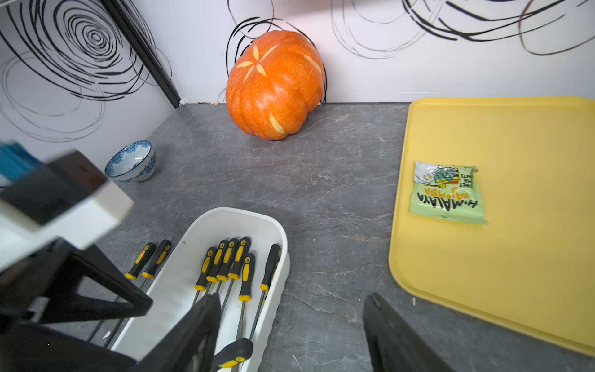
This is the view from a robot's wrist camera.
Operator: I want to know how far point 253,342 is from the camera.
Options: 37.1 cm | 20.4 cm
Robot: 20.4 cm
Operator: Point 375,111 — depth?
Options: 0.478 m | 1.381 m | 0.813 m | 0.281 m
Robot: 0.478 m
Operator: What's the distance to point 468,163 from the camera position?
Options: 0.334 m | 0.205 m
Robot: 0.334 m
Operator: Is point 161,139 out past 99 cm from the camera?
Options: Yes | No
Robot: No
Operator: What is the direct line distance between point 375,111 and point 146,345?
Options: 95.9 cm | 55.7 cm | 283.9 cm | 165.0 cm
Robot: 55.7 cm
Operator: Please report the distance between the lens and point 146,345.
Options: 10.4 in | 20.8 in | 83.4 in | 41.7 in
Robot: 10.4 in
